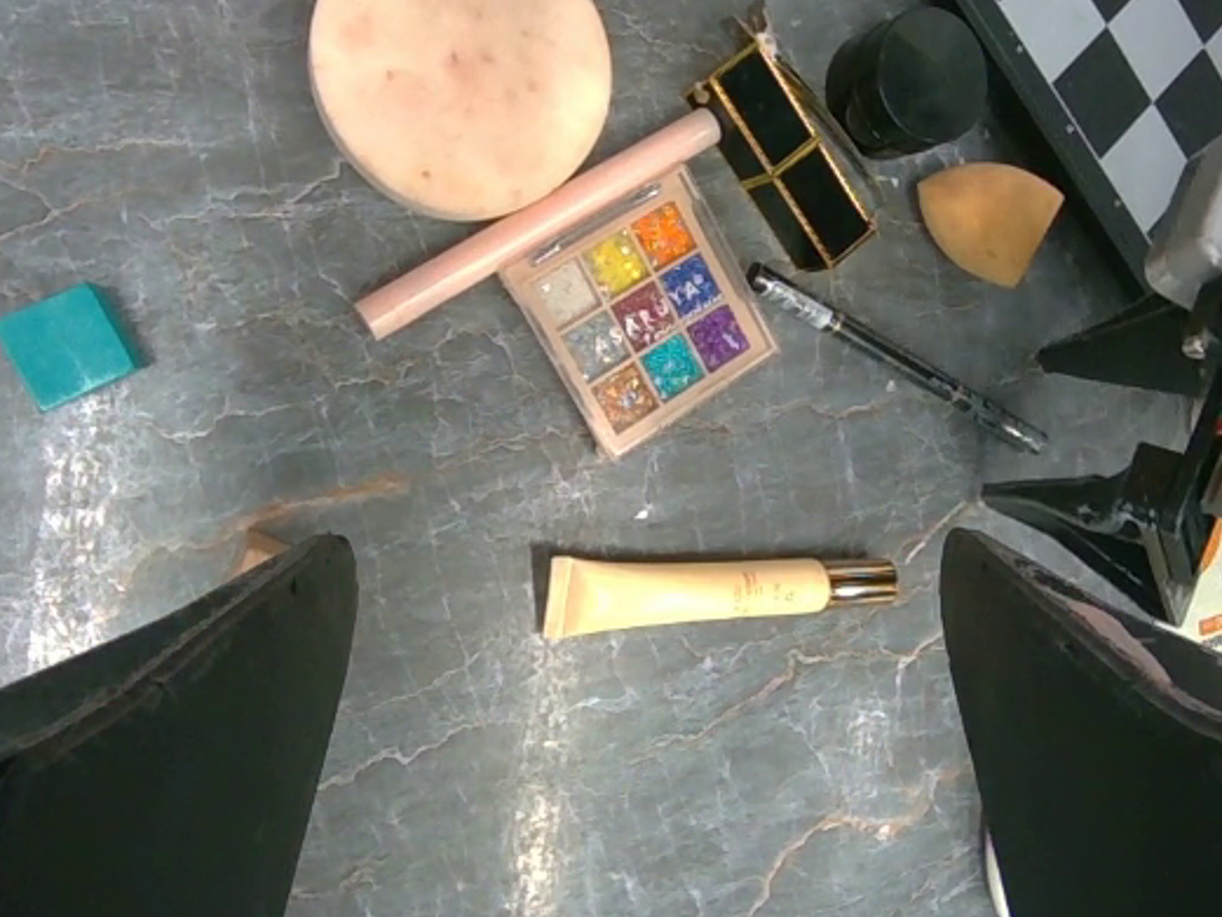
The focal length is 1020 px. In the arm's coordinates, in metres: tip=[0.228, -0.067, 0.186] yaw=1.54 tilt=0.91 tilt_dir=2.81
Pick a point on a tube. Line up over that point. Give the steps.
Tube: at (608, 594)
Spot straight below the gripper: (440, 475)
Gap right in the picture ≈ 0.051 m
Gap up in the picture ≈ -0.039 m
Picture right, in the arm's axes = (cos(yaw), sin(yaw)) = (cos(1.54), sin(1.54)) = (0.031, 1.000)
Picture up, in the arm's axes = (-sin(yaw), cos(yaw)) = (-1.000, 0.031)
Move = gap right * picture right + gap up * picture up = 0.051 * (0.031, 1.000) + (-0.039) * (-1.000, 0.031) = (0.041, 0.050) m
New position = tip + move = (0.228, -0.067) + (0.041, 0.050) = (0.269, -0.017) m
Distance to move = sqrt(0.041^2 + 0.050^2) = 0.065 m
Lined up before the move (within 0.02 m)? 0.065 >= 0.02, so no
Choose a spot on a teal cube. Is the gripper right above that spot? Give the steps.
Teal cube: at (64, 341)
Spot straight below the gripper: (440, 475)
Gap right in the picture ≈ -0.097 m
Gap up in the picture ≈ 0.038 m
Picture right, in the arm's axes = (cos(yaw), sin(yaw)) = (cos(1.54), sin(1.54)) = (0.031, 1.000)
Picture up, in the arm's axes = (-sin(yaw), cos(yaw)) = (-1.000, 0.031)
Move = gap right * picture right + gap up * picture up = -0.097 * (0.031, 1.000) + 0.038 * (-1.000, 0.031) = (-0.041, -0.096) m
New position = tip + move = (0.228, -0.067) + (-0.041, -0.096) = (0.187, -0.163) m
Distance to move = sqrt((-0.041)^2 + (-0.096)^2) = 0.104 m
Lined up (within 0.02 m)? 0.104 >= 0.02, so no
